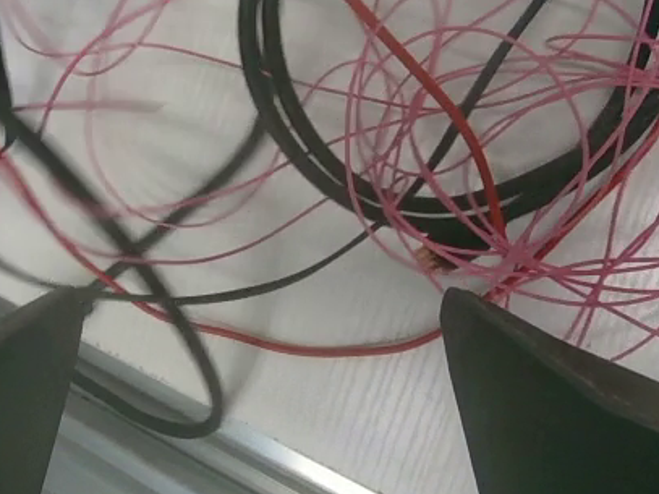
<question>How far does the spot at (x=420, y=293) lie from the point of view of this shot (centimeters)?</question>
<answer>24.7cm.</answer>
<question>how far away is the spot at (x=549, y=7) from the camera in this shot
Use centimeters.</question>
<answer>22.7cm.</answer>
<question>Quick one: depth of the spot at (x=413, y=188) (centimeters)?</question>
<answer>24.2cm.</answer>
<question>In this picture, how far from the camera is the spot at (x=449, y=122) (centimeters)?</question>
<answer>23.8cm.</answer>
<question>Estimate the camera's range to the spot at (x=151, y=211). Use centimeters.</question>
<answer>27.7cm.</answer>
<question>What's the camera's distance to the spot at (x=654, y=352) (centimeters)?</question>
<answer>22.8cm.</answer>
<question>How far does the camera sit from the spot at (x=598, y=221) (centimeters)?</question>
<answer>22.9cm.</answer>
<question>how far is it the spot at (x=151, y=211) to the spot at (x=654, y=352)
Use centimeters.</question>
<answer>20.3cm.</answer>
